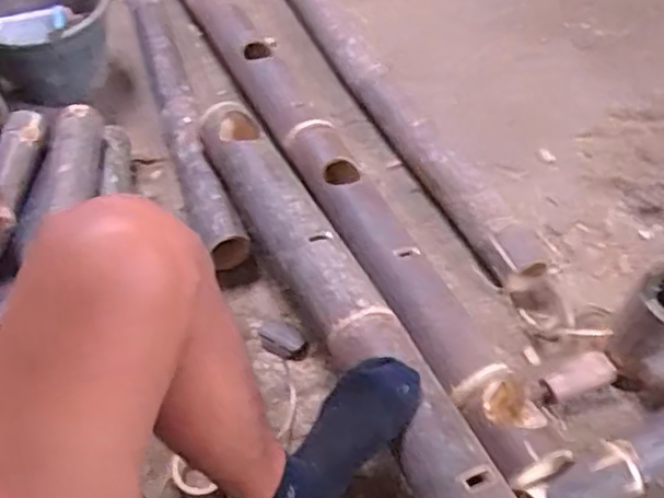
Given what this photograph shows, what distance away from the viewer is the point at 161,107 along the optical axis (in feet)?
4.00

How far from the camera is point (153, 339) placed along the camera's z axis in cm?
44.0

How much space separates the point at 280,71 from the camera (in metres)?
1.17

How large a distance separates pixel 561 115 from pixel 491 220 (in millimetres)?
384

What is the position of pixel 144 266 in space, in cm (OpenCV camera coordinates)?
(-11.7, 1.1, 43.0)

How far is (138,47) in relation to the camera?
138.5cm

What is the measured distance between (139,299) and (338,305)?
0.41 meters

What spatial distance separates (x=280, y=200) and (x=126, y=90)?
1.755ft

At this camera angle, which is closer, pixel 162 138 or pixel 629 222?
pixel 629 222

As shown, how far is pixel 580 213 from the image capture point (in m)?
1.10

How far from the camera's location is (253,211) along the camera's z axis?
3.060 ft

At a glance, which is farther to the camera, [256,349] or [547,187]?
[547,187]

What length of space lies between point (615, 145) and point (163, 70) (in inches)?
30.80

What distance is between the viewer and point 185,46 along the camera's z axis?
1368mm

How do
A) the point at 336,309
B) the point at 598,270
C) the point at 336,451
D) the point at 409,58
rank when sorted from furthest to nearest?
the point at 409,58
the point at 598,270
the point at 336,309
the point at 336,451

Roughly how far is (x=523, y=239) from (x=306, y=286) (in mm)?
312

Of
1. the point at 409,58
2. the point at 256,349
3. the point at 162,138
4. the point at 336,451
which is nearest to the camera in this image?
the point at 336,451

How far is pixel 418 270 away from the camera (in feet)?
3.04

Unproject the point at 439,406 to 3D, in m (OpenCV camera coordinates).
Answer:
(0.109, 0.164, 0.737)

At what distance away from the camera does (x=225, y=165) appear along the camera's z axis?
1.01m

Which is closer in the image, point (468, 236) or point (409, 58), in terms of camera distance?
point (468, 236)

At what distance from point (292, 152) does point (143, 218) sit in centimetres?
69.9

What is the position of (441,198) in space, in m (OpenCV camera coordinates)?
(0.158, -0.074, 1.051)
